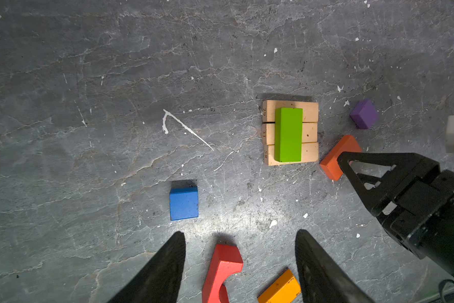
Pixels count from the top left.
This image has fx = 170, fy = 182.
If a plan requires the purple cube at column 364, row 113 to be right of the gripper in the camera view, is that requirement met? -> Yes.
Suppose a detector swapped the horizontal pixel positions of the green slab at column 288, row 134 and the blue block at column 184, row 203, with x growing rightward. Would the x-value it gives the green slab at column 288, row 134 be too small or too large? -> Too small.
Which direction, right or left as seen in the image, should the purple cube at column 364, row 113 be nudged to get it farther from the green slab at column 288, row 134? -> Right.
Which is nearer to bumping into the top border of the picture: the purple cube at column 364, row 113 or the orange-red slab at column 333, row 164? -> The purple cube.
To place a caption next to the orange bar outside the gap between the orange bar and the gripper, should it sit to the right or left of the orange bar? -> Right.
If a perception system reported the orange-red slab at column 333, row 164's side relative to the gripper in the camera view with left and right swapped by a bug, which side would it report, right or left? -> Left.
